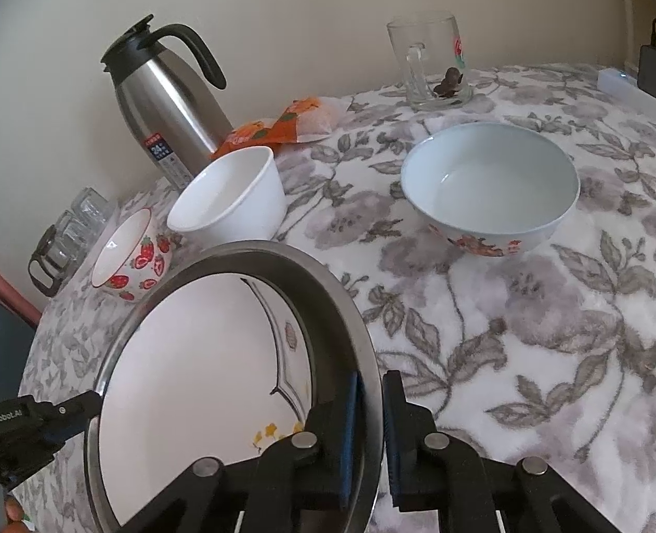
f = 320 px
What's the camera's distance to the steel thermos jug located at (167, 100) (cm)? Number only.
34.3

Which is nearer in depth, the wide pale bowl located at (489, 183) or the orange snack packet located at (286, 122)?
wide pale bowl

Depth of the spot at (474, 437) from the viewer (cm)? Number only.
13.4

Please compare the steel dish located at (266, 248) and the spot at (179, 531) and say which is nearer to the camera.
spot at (179, 531)

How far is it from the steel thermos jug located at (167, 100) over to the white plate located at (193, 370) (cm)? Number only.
35.0

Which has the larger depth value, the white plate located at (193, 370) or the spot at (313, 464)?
white plate located at (193, 370)

